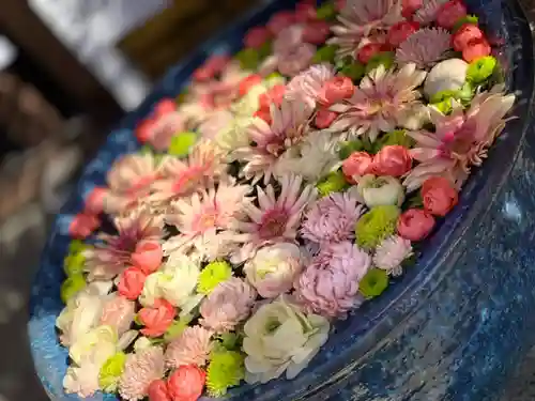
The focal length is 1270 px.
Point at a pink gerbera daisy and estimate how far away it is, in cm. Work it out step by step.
Pixel: (459, 138)
Opposite edges: (406, 185), (513, 94)
Size in pixels = sqrt((513 - 406)^2 + (185 - 94)^2) = 140 px
Physical size ≈ 9.3 cm
Distance = focal length * physical size / size in pixels = 1270 * 9.3 / 140 = 84.4 cm
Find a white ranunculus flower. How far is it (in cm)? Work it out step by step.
Pixel: (281, 340)
Opposite edges: (245, 373), (315, 314)
Size in pixels = sqrt((315 - 245)^2 + (373 - 314)^2) = 92 px
Physical size ≈ 5.9 cm
Distance = focal length * physical size / size in pixels = 1270 * 5.9 / 92 = 81.4 cm
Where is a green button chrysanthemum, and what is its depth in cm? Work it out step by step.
Pixel: (224, 372)
Opposite edges: (210, 396), (237, 352)
Size in pixels = sqrt((237 - 210)^2 + (396 - 352)^2) = 52 px
Physical size ≈ 3.5 cm
Distance = focal length * physical size / size in pixels = 1270 * 3.5 / 52 = 85.5 cm
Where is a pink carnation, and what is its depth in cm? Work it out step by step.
Pixel: (333, 280)
Opposite edges: (310, 311), (357, 247)
Size in pixels = sqrt((357 - 310)^2 + (311 - 247)^2) = 79 px
Physical size ≈ 5.2 cm
Distance = focal length * physical size / size in pixels = 1270 * 5.2 / 79 = 83.6 cm
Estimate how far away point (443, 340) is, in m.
0.812
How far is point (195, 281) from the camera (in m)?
0.916
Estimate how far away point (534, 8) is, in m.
0.954
